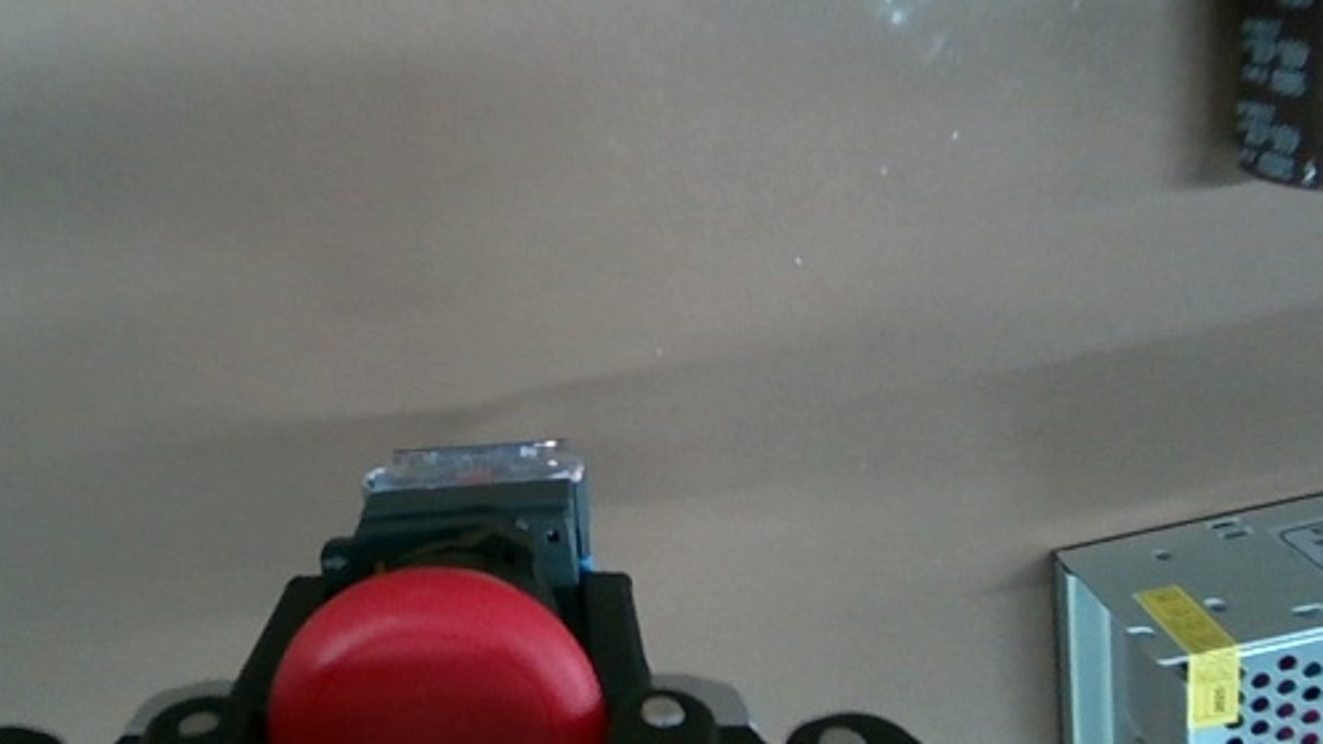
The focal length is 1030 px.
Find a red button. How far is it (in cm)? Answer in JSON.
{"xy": [437, 710], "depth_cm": 11.2}
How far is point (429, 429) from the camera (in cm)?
21.6
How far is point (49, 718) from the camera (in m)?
0.23
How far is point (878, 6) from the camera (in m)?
0.20
